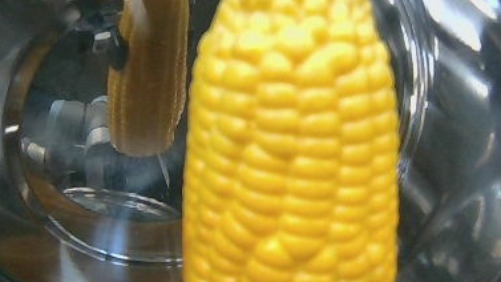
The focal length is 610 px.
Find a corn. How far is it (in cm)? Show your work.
Position in the image: (290, 186)
Edges: (189, 130), (396, 130)
Size in the image = 396 - 189 = 207 px
True size: about 3.9 cm
Distance = focal length * true size / size in the image = 610 * 3.9 / 207 = 11.5 cm
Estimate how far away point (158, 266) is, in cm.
27.2
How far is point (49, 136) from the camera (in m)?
0.24
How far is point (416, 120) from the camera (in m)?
0.24
